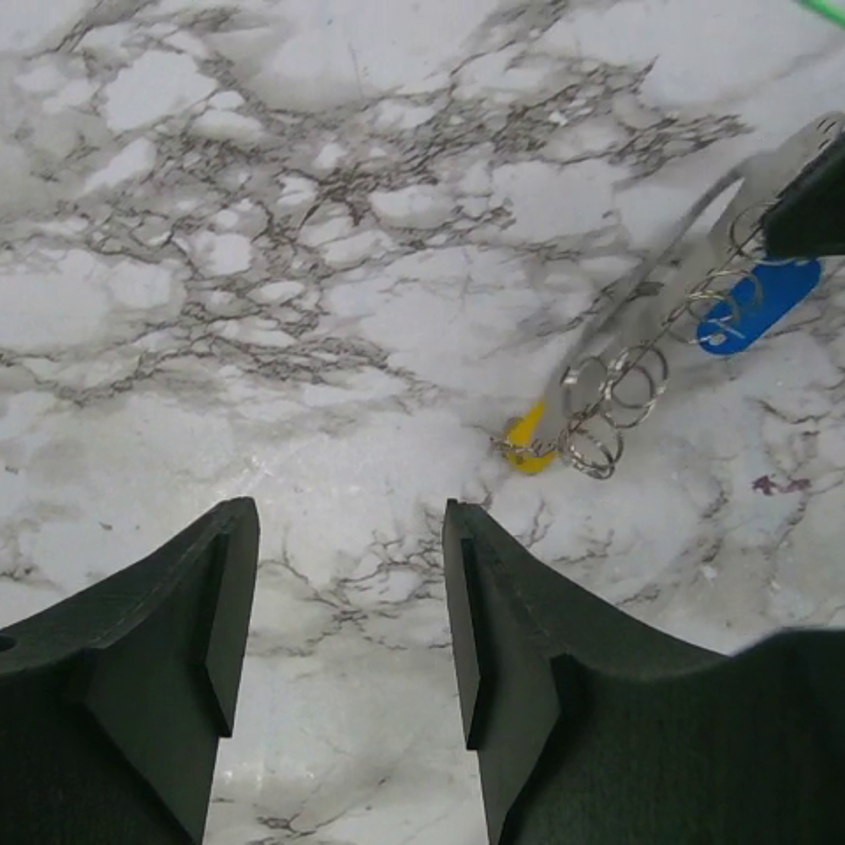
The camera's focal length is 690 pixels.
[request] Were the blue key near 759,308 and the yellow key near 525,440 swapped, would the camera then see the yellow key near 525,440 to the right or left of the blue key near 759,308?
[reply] Right
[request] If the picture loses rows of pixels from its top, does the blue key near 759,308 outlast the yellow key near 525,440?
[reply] No
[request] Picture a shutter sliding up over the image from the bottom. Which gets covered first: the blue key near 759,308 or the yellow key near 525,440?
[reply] The yellow key
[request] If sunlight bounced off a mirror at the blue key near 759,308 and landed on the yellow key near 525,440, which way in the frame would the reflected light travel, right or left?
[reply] Left
